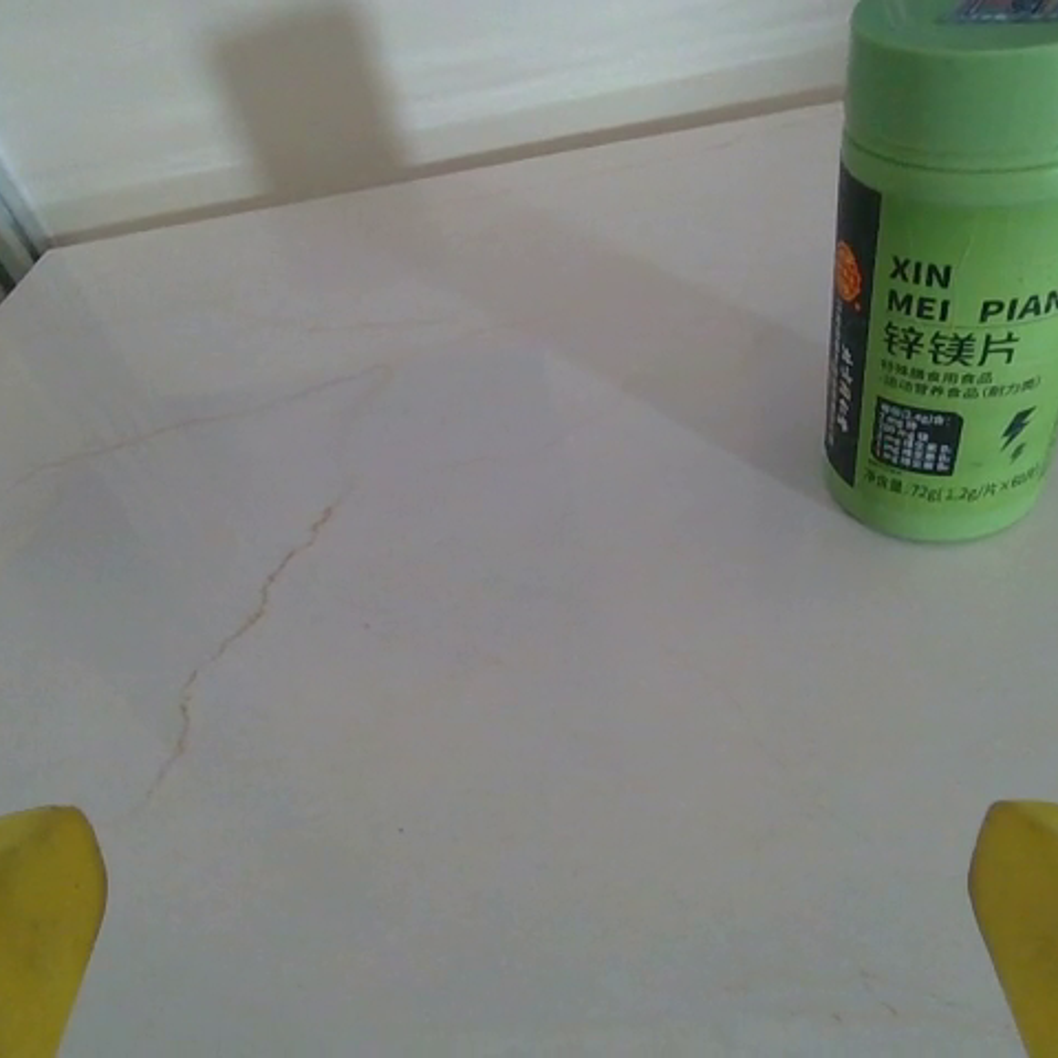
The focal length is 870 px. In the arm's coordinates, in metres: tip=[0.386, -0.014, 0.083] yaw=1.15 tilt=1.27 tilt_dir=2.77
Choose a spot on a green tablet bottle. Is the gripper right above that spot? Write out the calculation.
Green tablet bottle: at (970, 265)
Spot straight below the gripper: (610, 1047)
Offset right in the picture ≈ 0.079 m
Offset up in the picture ≈ 0.096 m
Picture right, in the arm's axes = (cos(yaw), sin(yaw)) = (cos(1.15), sin(1.15)) = (0.408, 0.913)
Picture up, in the arm's axes = (-sin(yaw), cos(yaw)) = (-0.913, 0.408)
Move = offset right × picture right + offset up × picture up = 0.079 × (0.408, 0.913) + 0.096 × (-0.913, 0.408) = (-0.055, 0.111) m
New position = tip + move = (0.386, -0.014) + (-0.055, 0.111) = (0.331, 0.097) m
Length of the move = √((-0.055)² + 0.111²) = 0.124 m
Lined up (within 0.02 m)? 0.124 ≥ 0.02, so no
